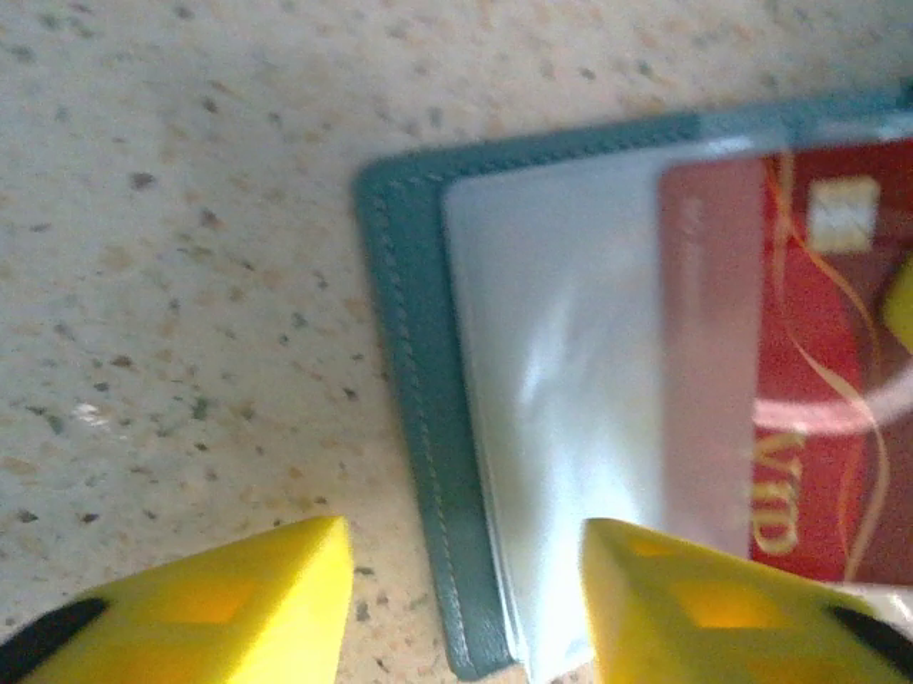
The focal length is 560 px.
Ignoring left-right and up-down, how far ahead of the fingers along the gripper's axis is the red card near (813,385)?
about 0.033 m
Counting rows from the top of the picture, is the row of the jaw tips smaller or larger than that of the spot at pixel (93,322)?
larger
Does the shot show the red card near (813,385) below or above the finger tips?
above
